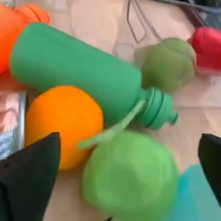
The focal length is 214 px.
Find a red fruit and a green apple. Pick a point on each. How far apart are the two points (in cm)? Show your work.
Red fruit: pixel (214, 47), depth ≈ 33.7 cm
Green apple: pixel (130, 176), depth ≈ 15.6 cm
Offset across the image ≈ 21.0 cm
Depth offset = 33.7 - 15.6 = 18.1 cm
Distance = √(offset across the image² + depth offset²) = √(21.0² + 18.1²) = 27.7 cm
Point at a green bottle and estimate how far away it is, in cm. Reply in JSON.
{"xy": [80, 71], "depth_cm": 19.0}
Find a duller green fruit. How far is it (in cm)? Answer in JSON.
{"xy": [169, 64], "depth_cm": 25.4}
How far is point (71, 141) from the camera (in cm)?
16.1
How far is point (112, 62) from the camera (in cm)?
21.3
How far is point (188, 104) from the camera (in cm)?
31.9
